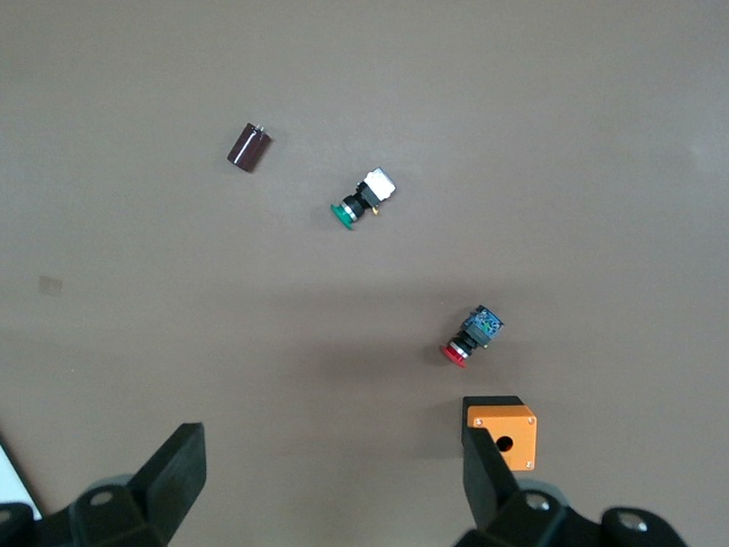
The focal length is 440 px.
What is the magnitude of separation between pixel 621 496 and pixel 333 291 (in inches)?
19.50

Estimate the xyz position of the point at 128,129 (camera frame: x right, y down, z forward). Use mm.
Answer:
(-296, -181, 541)

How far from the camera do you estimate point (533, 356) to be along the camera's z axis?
1.913 feet

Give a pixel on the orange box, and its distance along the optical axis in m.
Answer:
[506,429], 0.534 m

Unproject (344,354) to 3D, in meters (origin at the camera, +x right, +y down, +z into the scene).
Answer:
(-0.030, 0.105, 0.583)

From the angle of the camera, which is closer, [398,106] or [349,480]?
[398,106]

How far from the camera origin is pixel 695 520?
616 mm

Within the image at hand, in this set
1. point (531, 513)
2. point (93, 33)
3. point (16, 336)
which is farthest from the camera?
point (16, 336)

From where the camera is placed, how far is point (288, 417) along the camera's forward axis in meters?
0.59

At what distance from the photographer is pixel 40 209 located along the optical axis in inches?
21.86

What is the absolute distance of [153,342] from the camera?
0.58 meters

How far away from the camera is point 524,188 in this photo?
552 mm

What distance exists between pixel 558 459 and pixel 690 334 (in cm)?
24.3

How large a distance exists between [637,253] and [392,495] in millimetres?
461

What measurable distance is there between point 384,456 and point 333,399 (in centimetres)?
10.8

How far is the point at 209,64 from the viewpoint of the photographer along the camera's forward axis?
530 millimetres

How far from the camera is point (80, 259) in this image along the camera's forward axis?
56.4 centimetres

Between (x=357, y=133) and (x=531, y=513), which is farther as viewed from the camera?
(x=357, y=133)
